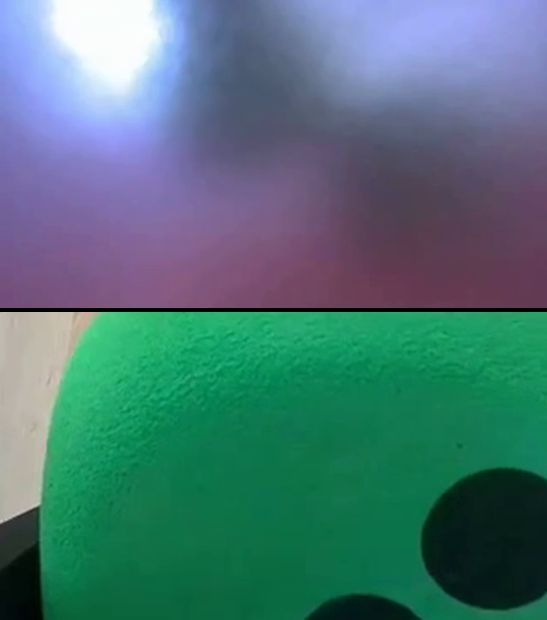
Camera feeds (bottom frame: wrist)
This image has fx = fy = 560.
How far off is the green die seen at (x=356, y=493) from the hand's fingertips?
~4.9 centimeters
